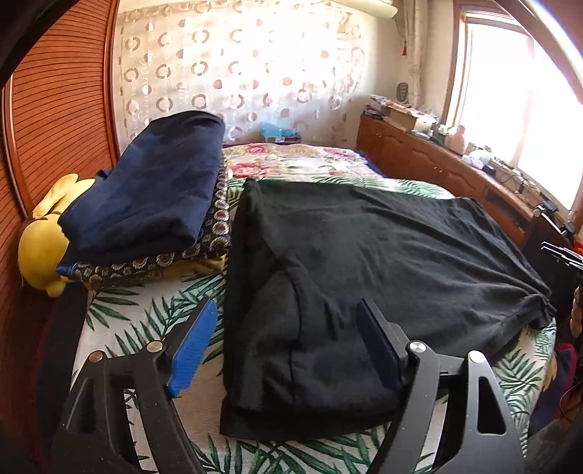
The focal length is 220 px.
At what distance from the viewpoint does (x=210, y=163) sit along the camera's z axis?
238 mm

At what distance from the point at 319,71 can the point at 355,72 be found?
1.197 feet

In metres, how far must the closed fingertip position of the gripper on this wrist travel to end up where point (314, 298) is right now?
0.038

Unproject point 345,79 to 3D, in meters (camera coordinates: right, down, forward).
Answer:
(0.537, -1.500, 1.591)

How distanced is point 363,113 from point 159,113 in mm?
1873

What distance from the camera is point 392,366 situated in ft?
0.206

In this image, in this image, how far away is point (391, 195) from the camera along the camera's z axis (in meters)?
0.343

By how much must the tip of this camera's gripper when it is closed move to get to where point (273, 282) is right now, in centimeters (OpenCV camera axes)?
(-1.0, -0.7, 4.0)

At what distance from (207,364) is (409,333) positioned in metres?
0.157

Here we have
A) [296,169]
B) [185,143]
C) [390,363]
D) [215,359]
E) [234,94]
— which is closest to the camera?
[390,363]

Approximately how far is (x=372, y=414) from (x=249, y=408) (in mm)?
79

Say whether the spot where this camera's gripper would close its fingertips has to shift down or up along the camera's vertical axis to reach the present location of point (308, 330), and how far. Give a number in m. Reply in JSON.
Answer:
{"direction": "down", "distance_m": 0.024}

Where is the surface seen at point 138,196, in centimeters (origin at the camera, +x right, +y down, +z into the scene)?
(-15.3, -5.1, 19.5)

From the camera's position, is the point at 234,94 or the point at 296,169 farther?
the point at 234,94

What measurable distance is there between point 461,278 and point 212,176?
0.311 meters

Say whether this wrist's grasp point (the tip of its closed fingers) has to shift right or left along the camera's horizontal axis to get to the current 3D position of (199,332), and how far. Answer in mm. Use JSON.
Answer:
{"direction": "left", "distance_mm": 38}

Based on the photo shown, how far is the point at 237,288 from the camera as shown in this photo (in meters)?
0.187

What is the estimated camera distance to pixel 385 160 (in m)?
1.701

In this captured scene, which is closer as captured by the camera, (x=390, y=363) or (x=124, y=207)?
(x=390, y=363)

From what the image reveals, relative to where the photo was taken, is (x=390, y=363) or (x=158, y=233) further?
(x=158, y=233)

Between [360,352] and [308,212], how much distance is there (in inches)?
6.84

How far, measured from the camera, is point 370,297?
0.606ft

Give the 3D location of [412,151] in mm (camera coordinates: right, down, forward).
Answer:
(948, -707, 1397)

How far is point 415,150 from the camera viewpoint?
136.8cm

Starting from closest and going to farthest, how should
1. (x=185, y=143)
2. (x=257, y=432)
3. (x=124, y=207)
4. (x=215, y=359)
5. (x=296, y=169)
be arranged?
(x=257, y=432) → (x=215, y=359) → (x=124, y=207) → (x=185, y=143) → (x=296, y=169)

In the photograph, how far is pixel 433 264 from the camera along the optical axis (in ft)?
0.731

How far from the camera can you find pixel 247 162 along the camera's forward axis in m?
1.089
